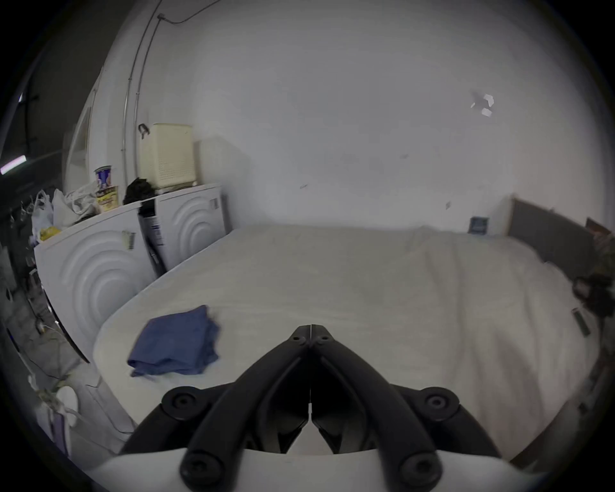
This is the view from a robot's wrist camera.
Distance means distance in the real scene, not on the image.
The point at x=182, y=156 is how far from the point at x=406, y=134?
152.9 cm

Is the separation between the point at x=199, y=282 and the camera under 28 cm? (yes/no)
No

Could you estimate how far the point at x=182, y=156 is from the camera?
101.5 cm

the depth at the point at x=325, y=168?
109.5 cm

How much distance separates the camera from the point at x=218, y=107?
108.1 cm

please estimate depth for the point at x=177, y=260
86.0 cm

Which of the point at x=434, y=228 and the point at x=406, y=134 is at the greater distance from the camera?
The point at x=434, y=228

